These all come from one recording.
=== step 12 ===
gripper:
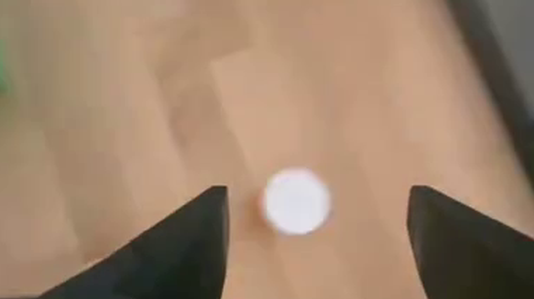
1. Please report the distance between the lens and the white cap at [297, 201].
30.8cm
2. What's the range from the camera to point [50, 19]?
36.4cm
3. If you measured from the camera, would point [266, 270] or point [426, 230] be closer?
point [426, 230]
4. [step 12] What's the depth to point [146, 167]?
35.7cm
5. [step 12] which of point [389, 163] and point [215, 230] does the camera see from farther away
point [389, 163]
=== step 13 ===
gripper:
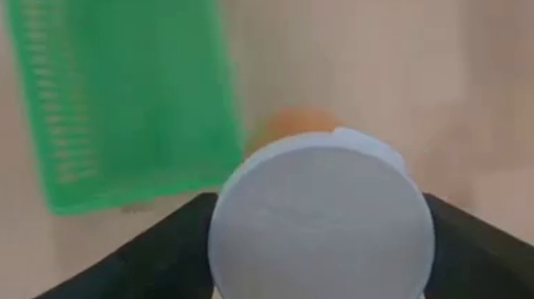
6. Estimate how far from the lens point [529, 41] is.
28.9cm
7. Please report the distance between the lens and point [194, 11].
29.5cm
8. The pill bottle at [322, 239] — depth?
9.0cm
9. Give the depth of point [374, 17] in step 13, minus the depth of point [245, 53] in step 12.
-9.8cm
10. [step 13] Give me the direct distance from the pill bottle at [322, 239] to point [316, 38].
22.3cm
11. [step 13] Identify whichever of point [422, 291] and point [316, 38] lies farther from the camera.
point [316, 38]
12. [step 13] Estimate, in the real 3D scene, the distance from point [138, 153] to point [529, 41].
26.3cm
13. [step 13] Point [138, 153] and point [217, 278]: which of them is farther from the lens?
point [138, 153]
